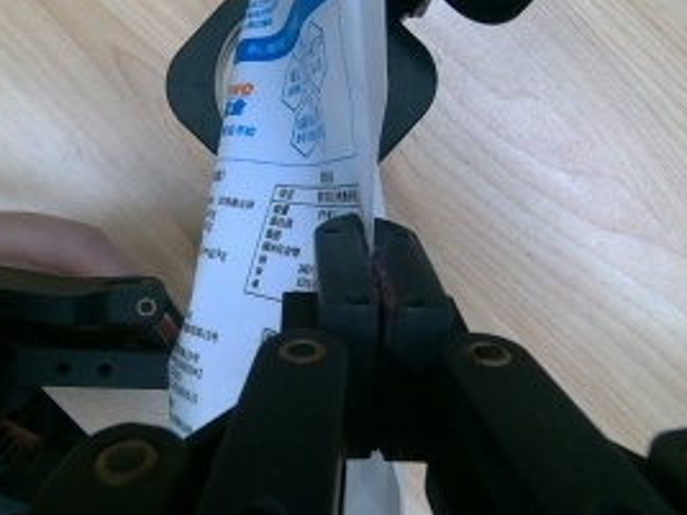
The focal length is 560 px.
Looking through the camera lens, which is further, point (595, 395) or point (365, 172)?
point (595, 395)

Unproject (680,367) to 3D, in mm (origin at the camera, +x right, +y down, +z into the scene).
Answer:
(162, 53, 277)

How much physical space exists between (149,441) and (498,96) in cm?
24.7

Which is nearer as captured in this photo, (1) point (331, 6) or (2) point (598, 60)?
(1) point (331, 6)

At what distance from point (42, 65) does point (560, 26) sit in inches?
9.72

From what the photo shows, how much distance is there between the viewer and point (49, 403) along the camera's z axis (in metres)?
0.27

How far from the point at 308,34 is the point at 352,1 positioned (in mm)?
24

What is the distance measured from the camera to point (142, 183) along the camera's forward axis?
26.0 cm

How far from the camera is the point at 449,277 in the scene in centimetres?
26.9

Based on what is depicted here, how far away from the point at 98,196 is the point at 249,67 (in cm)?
15.4

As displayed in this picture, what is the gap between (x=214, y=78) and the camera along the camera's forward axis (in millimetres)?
179

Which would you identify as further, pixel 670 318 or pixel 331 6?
pixel 670 318

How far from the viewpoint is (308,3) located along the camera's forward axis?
11.6cm

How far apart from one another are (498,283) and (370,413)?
0.20 metres

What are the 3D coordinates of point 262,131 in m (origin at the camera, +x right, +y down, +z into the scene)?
(-0.020, -0.030, 0.133)

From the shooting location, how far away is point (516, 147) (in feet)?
0.88

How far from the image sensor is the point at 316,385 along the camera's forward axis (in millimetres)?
67

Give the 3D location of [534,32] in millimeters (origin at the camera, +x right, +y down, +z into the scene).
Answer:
(90, -107, 265)

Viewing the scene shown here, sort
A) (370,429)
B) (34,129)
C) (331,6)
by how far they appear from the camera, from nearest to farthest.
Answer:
(370,429) → (331,6) → (34,129)

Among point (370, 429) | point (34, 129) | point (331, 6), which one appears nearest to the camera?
point (370, 429)

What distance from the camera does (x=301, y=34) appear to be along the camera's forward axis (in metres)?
0.12

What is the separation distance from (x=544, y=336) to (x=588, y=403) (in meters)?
0.04

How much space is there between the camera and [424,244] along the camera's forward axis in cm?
26.8
